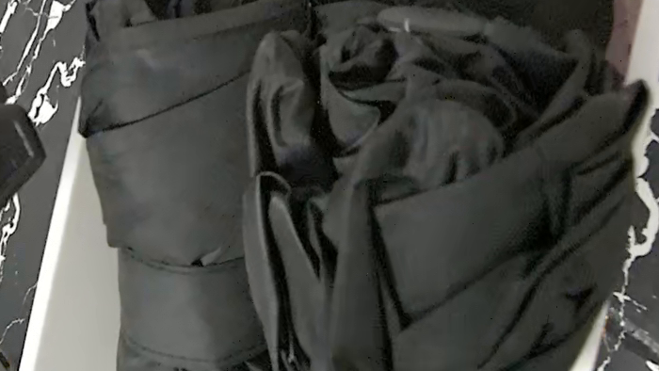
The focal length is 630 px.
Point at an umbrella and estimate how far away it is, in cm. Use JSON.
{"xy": [442, 134], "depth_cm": 12.2}
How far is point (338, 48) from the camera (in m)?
0.143
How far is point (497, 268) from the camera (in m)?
0.122
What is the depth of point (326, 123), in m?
0.141
